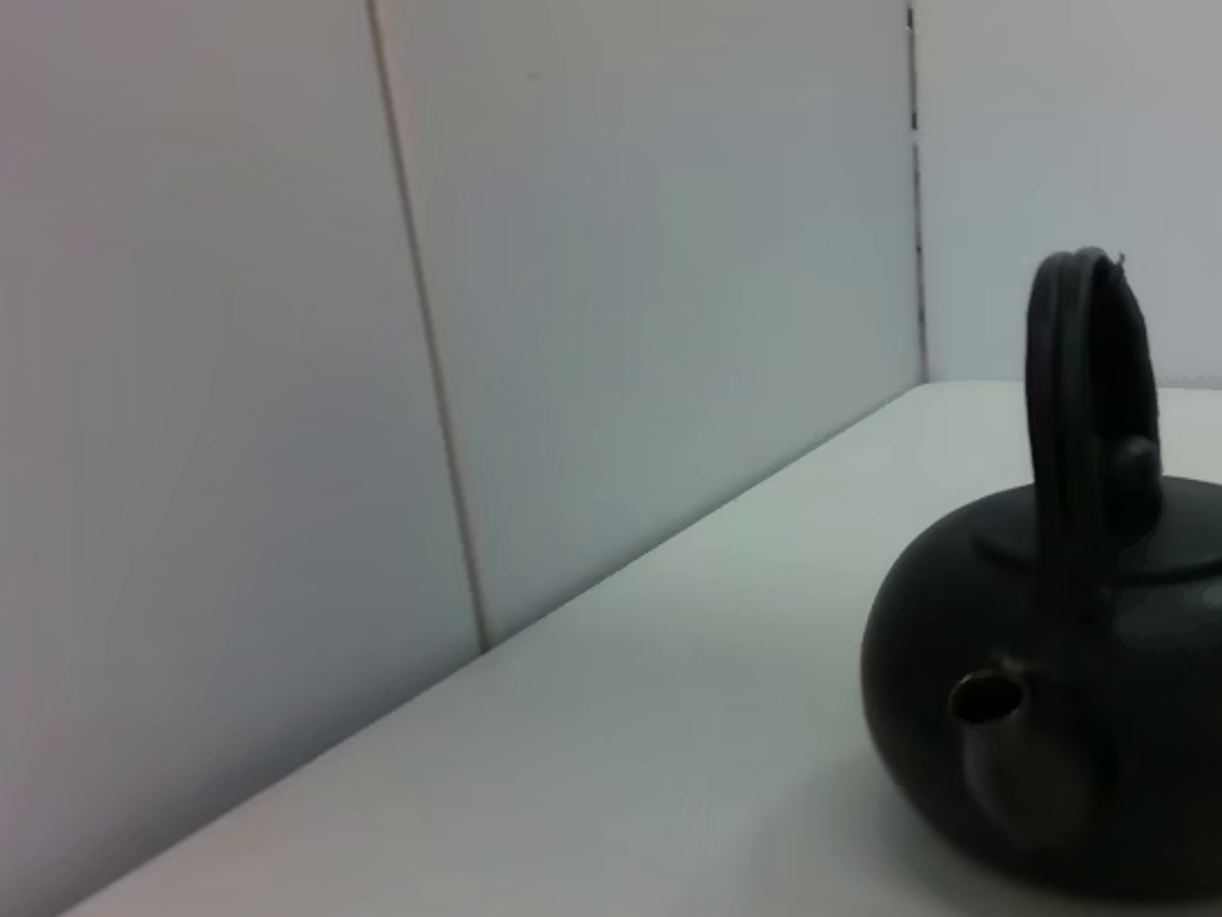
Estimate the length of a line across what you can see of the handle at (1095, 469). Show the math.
Real span ≈ 8.2 cm
Opposite edges: (1081, 251), (1104, 589)
Apparent span = sqrt((1104 - 1081)^2 + (589 - 251)^2) = 339 px
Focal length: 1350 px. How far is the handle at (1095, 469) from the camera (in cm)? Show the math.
Depth = focal length * real span / apparent span = 1350 * 8.2 / 339 = 32.7 cm
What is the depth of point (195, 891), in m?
0.40
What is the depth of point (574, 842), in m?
0.40
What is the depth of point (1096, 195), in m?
0.73
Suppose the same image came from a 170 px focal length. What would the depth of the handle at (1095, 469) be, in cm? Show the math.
Depth = focal length * real span / apparent span = 170 * 8.2 / 339 = 4.1 cm
